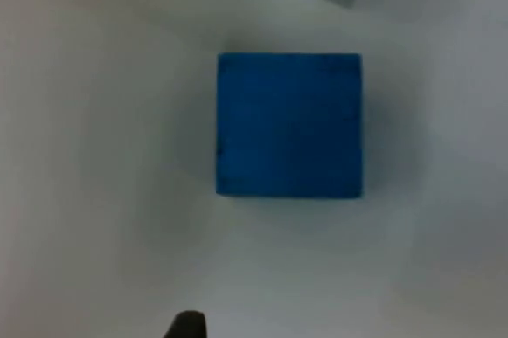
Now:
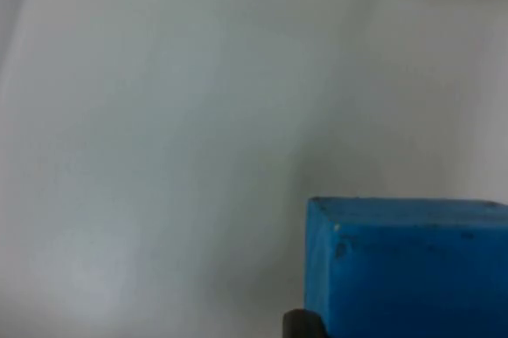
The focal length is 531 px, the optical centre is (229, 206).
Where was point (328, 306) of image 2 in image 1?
moved
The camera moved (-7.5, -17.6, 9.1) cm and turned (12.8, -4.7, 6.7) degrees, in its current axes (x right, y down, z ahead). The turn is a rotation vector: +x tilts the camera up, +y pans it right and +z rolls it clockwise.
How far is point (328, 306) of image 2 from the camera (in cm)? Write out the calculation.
In image 1: it moved, so can't triangulate
Depth ≈ 10.4 cm
